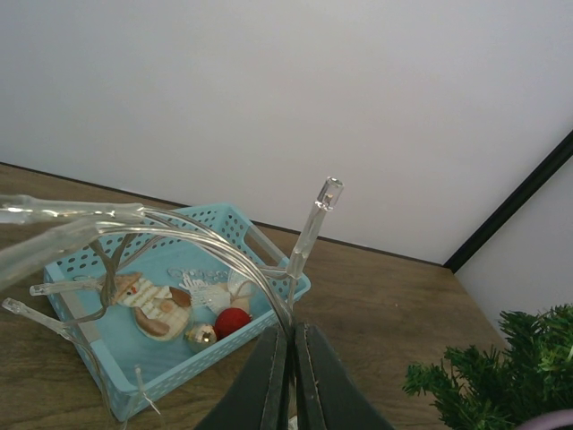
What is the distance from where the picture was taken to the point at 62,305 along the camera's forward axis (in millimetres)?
353

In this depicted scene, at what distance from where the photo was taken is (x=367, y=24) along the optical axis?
57.2 cm

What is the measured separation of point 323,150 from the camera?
2.317 feet

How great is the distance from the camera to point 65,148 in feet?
1.929

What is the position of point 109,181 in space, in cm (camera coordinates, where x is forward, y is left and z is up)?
(64.3, 33.3, 6.8)

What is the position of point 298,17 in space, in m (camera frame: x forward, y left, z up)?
(0.543, -0.013, 0.313)

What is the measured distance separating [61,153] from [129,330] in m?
0.355

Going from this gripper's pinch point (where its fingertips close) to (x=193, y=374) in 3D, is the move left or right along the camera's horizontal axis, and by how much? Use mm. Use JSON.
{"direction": "left", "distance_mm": 112}

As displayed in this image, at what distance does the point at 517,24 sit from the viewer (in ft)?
2.063

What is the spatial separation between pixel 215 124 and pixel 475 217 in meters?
0.730

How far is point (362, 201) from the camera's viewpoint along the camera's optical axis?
81.3 centimetres

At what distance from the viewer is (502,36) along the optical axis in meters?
0.636

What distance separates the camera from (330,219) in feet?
2.716

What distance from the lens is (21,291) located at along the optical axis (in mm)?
407

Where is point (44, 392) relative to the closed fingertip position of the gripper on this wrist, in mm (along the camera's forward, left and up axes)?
(248, 244, -138)

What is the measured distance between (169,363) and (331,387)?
415 mm

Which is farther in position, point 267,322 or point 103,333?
point 267,322

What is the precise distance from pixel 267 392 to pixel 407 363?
24.87 inches

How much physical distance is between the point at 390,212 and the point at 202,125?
49.0 cm

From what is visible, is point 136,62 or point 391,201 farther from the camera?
point 391,201

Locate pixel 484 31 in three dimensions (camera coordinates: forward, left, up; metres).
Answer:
(0.624, -0.350, 0.335)

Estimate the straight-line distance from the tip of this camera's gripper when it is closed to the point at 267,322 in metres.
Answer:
0.386

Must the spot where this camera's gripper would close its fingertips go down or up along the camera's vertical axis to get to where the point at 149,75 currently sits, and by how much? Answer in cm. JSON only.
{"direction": "up", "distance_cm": 25.9}

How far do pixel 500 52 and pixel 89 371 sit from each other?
82.6cm

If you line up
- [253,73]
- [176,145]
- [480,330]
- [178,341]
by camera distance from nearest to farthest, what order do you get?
[178,341] < [253,73] < [176,145] < [480,330]

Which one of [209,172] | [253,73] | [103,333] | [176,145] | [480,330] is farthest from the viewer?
[480,330]

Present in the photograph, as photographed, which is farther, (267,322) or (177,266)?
(177,266)
